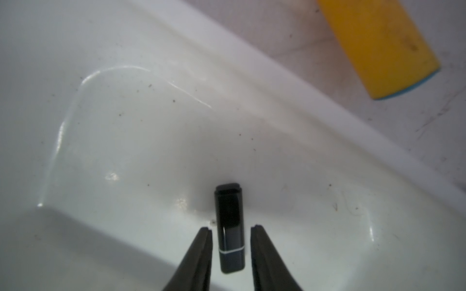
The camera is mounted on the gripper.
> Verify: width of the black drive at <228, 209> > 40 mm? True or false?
False
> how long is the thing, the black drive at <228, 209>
From one end to the other, the black drive at <228, 209> is roughly 57 mm.
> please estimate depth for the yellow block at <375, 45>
The yellow block at <375, 45> has a depth from the camera of 74 mm.
